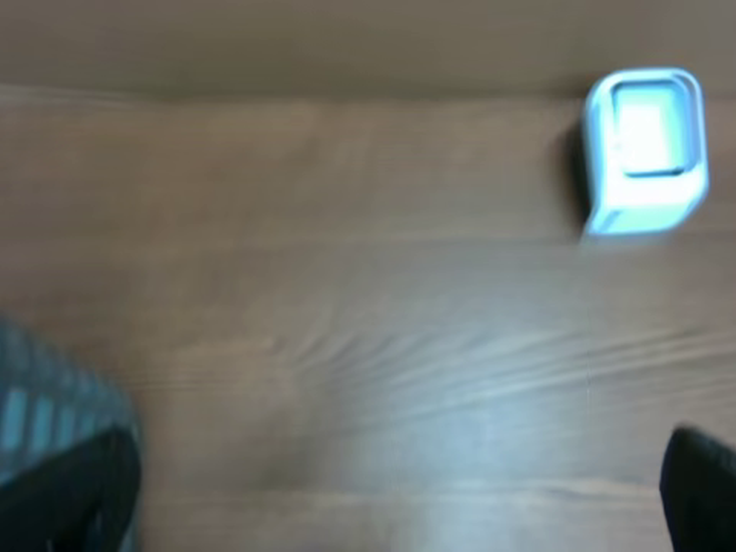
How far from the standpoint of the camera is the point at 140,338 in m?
0.440

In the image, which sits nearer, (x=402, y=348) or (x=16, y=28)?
(x=402, y=348)

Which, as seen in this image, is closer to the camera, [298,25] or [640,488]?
[640,488]

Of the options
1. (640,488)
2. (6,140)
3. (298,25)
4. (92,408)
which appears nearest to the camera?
(92,408)

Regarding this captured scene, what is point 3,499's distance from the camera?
0.069 meters

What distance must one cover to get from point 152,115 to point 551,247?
42.6 centimetres

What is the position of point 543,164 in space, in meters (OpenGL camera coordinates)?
(0.177, 0.112, -0.493)

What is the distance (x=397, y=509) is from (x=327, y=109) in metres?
0.388

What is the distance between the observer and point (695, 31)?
0.447 meters

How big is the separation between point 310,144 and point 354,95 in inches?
3.02

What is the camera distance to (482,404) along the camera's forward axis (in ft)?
1.342

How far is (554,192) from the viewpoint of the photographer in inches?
18.94

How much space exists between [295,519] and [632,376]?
301mm

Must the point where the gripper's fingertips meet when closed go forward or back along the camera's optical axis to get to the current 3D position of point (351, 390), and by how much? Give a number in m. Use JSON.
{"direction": "forward", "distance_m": 0.322}

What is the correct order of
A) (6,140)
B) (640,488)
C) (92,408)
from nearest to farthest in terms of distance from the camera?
1. (92,408)
2. (640,488)
3. (6,140)

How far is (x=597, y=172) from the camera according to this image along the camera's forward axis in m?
0.419

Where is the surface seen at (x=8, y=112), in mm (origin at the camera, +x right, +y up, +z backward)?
(-375, 171, -535)

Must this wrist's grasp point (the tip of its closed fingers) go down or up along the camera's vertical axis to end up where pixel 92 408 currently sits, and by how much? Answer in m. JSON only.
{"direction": "down", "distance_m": 0.047}

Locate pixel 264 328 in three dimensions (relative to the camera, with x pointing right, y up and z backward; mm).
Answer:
(-89, -46, -439)

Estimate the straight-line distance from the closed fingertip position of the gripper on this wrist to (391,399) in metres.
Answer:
0.325

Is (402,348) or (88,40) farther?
(88,40)

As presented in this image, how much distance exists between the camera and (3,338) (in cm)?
23.4

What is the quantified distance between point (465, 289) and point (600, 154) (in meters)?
0.163

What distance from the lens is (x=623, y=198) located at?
0.409 metres

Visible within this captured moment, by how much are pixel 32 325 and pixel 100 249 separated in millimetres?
86

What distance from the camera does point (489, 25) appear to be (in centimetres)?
45.1

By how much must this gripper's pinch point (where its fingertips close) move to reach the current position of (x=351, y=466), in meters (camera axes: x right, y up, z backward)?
(-0.016, -0.117, -0.300)
